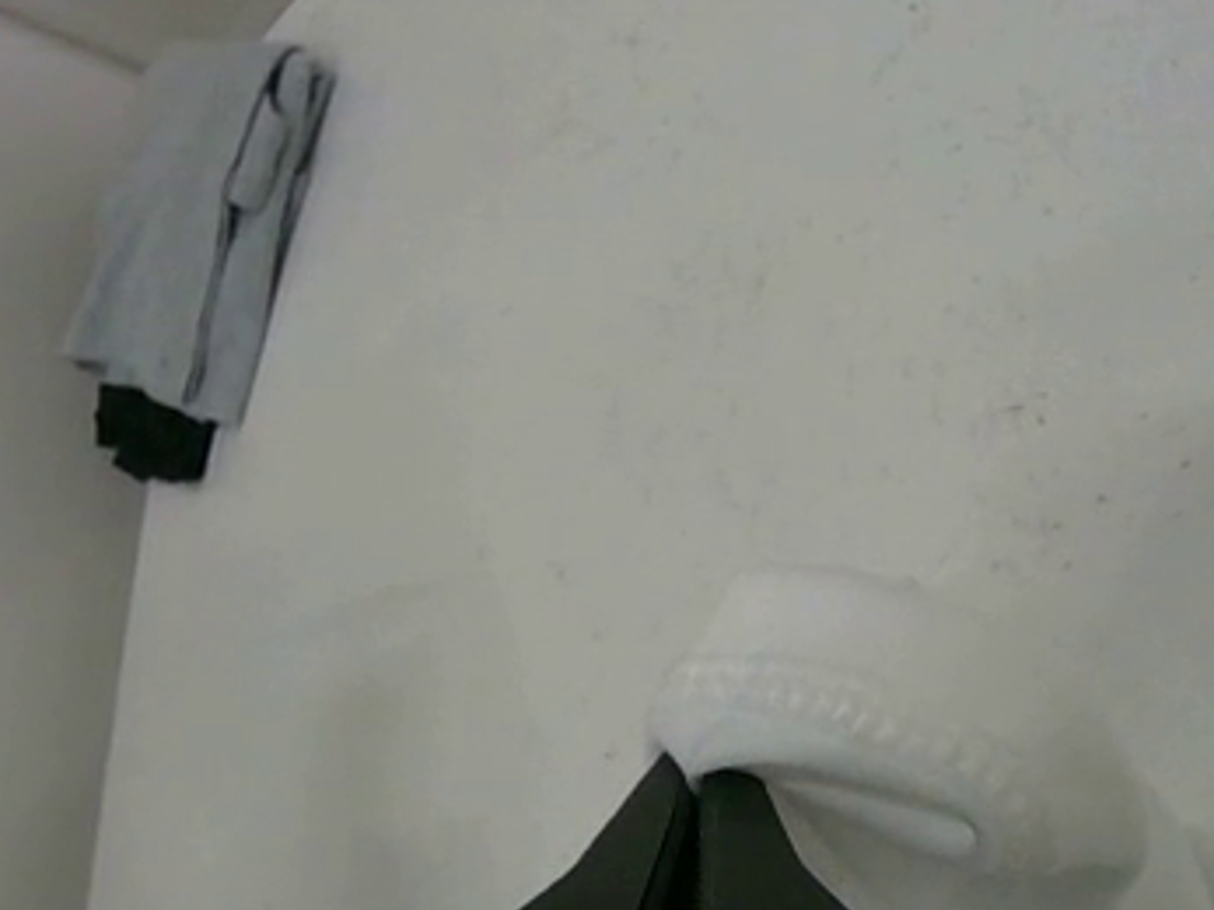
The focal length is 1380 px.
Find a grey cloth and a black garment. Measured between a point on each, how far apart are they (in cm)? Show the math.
Grey cloth: at (197, 215), depth ≈ 66.7 cm
Black garment: at (159, 442), depth ≈ 71.0 cm
Gap in the image plane ≈ 11.2 cm
Depth gap = 71.0 − 66.7 = 4.3 cm
Total distance = √(gap in the image plane² + depth gap²) = √(11.2² + 4.3²) = 12.0 cm
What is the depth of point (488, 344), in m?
0.483
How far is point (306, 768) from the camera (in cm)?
53.7
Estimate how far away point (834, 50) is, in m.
0.363
